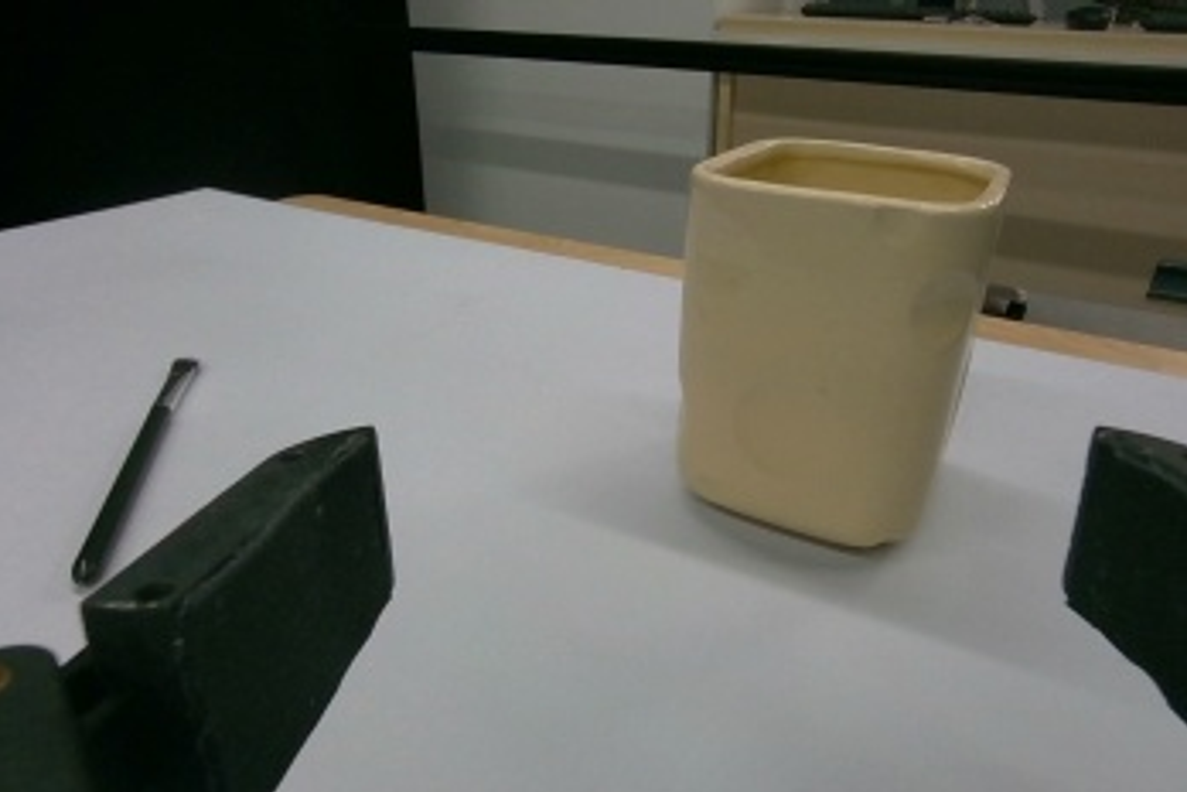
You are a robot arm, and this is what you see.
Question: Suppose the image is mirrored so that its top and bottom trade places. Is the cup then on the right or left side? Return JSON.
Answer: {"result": "right"}

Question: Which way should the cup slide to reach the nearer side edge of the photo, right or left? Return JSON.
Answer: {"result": "right"}

